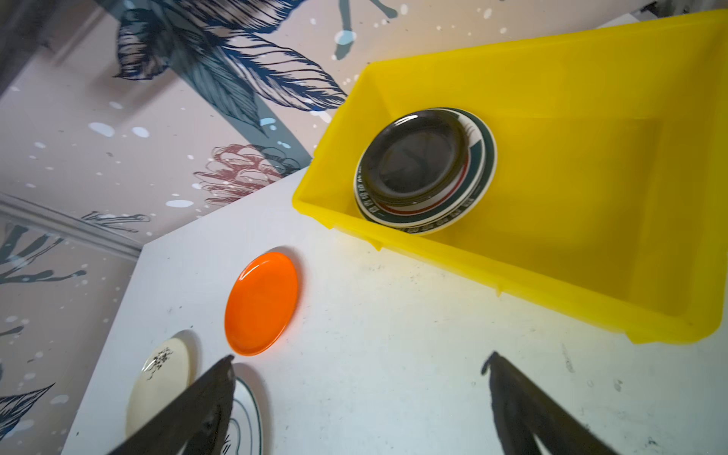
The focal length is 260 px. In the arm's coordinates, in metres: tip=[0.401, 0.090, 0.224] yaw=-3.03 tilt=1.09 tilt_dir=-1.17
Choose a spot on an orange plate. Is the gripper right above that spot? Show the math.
Orange plate: at (264, 294)
Going straight down, the gripper lands at: (463, 387)
Offset right in the picture ≈ -0.292 m
Offset up in the picture ≈ 0.123 m
Picture right, in the arm's axes = (cos(yaw), sin(yaw)) = (cos(-3.03), sin(-3.03)) = (-0.994, -0.111)
Picture up, in the arm's axes = (-sin(yaw), cos(yaw)) = (0.111, -0.994)
Move = offset right × picture right + offset up × picture up = -0.292 × (-0.994, -0.111) + 0.123 × (0.111, -0.994) = (0.304, -0.090) m
New position = tip + move = (0.401, 0.090) + (0.304, -0.090) = (0.705, 0.000) m
Distance to move = √(0.304² + (-0.090)²) = 0.317 m
Lined up (within 0.02 m)? 0.317 ≥ 0.02, so no
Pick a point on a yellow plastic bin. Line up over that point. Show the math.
Yellow plastic bin: at (595, 229)
Going straight down, the gripper lands at: (463, 387)
Offset right in the picture ≈ 0.149 m
Offset up in the picture ≈ 0.124 m
Picture right, in the arm's axes = (cos(yaw), sin(yaw)) = (cos(-3.03), sin(-3.03)) = (-0.994, -0.111)
Picture up, in the arm's axes = (-sin(yaw), cos(yaw)) = (0.111, -0.994)
Move = offset right × picture right + offset up × picture up = 0.149 × (-0.994, -0.111) + 0.124 × (0.111, -0.994) = (-0.134, -0.140) m
New position = tip + move = (0.401, 0.090) + (-0.134, -0.140) = (0.267, -0.050) m
Distance to move = √((-0.134)² + (-0.140)²) = 0.194 m
Lined up before moving (within 0.02 m)? 0.194 ≥ 0.02, so no
